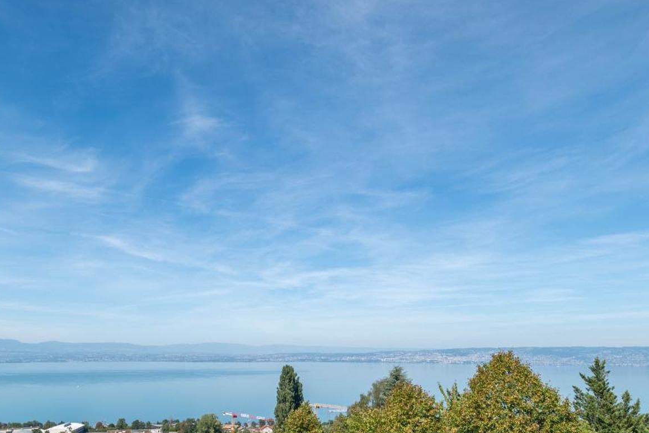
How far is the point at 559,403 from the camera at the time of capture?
12125mm

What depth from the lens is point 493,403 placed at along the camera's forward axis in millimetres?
12168

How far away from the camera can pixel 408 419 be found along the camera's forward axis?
11.1 metres

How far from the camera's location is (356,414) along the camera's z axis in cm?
1627

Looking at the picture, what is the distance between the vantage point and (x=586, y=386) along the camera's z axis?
26.5m

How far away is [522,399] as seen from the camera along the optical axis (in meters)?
12.2

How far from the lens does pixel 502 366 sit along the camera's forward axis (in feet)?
42.4

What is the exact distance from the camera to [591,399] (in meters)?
25.2

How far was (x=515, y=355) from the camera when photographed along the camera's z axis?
13.8 m
